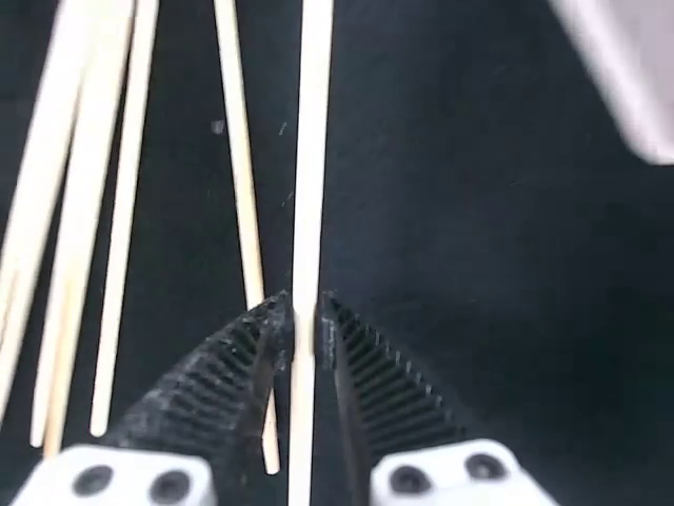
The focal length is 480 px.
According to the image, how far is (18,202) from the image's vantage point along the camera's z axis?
16.8 cm

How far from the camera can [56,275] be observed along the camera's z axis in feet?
0.565

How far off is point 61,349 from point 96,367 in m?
0.014

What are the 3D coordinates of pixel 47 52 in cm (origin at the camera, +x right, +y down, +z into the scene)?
(-9.5, -6.5, 16.1)

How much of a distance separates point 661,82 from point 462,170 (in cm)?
6.3

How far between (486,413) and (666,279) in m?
0.084

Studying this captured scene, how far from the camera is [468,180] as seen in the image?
0.172 meters

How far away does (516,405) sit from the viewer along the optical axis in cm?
18.7

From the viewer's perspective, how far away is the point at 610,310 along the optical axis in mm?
182

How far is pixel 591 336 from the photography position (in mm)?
183

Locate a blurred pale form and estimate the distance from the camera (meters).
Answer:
[621, 74], 0.158 meters

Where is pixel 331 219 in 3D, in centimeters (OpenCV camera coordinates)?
(0.0, -1.0, 17.3)

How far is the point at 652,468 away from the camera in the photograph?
19.3 cm

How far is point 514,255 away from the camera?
0.581 feet

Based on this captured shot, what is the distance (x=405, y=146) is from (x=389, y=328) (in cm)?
6.7
